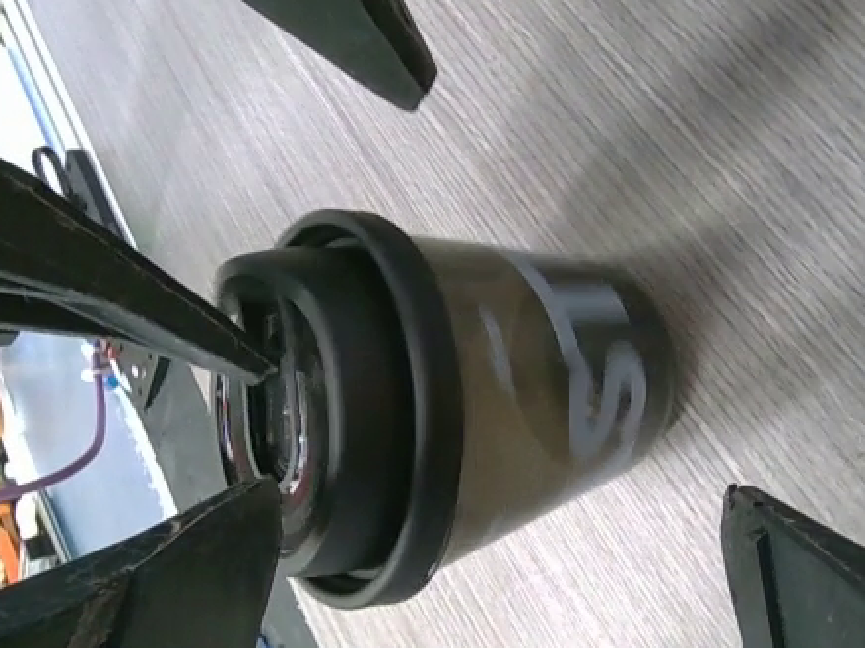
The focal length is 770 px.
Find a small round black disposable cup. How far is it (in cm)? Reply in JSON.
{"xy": [477, 381], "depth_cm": 15.4}
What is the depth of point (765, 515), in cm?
12.4
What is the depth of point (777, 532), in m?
0.118
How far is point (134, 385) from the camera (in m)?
0.543
